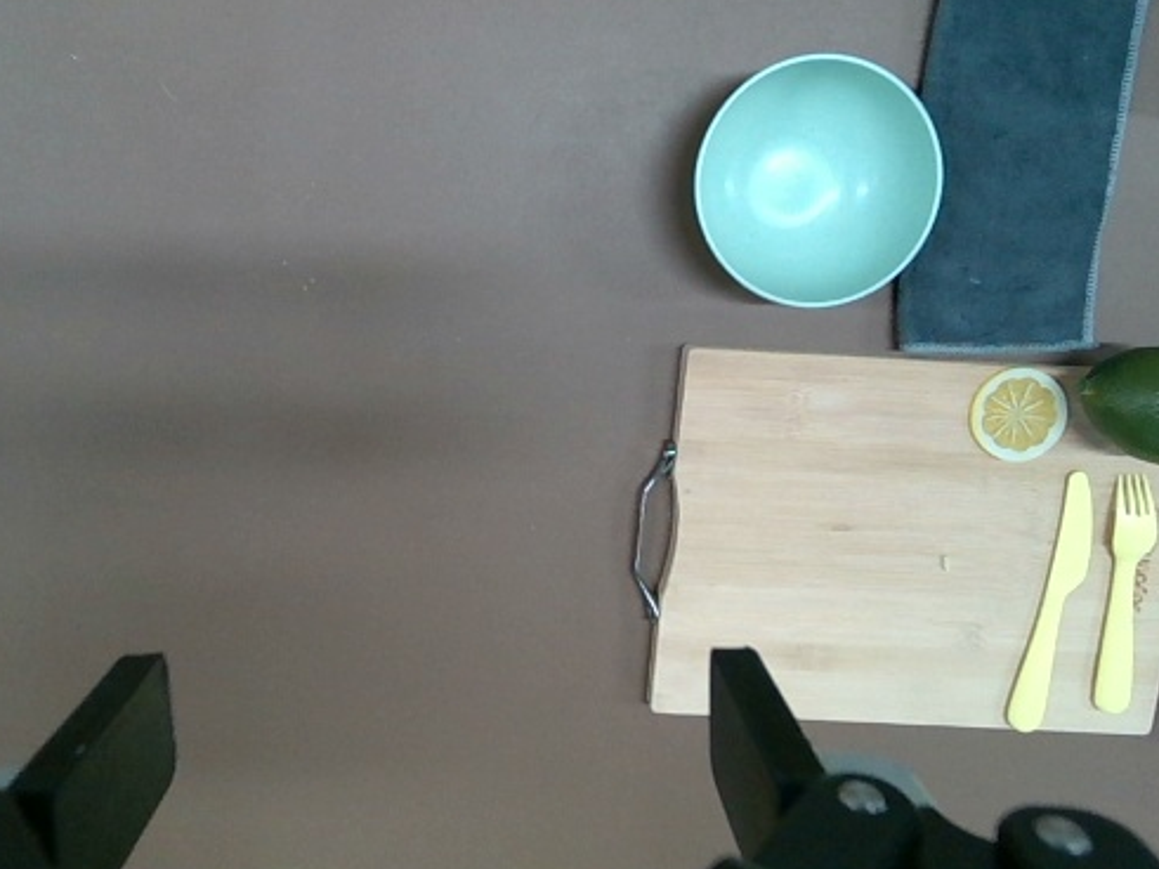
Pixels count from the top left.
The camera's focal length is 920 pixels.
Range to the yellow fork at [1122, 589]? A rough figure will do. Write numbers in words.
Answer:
Five hundred sixty-seven millimetres
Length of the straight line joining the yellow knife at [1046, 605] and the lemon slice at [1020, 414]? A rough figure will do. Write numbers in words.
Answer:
One hundred twenty-eight millimetres
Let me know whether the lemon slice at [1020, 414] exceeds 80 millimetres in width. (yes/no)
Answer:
No
